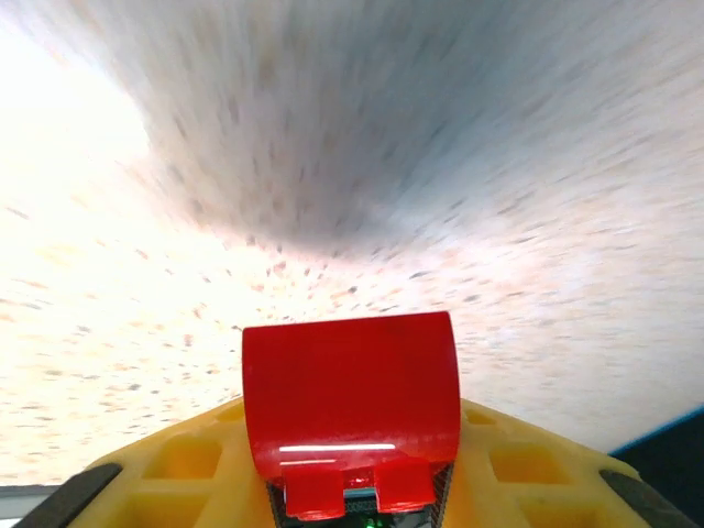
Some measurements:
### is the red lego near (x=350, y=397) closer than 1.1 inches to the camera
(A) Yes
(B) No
B

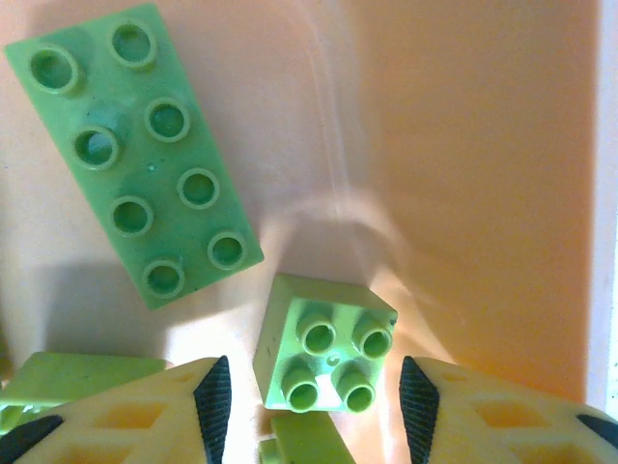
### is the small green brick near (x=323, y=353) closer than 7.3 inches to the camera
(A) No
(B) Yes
B

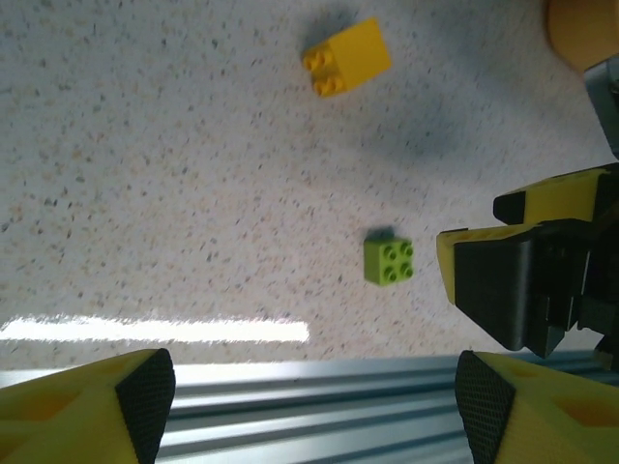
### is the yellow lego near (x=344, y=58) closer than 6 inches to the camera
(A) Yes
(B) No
B

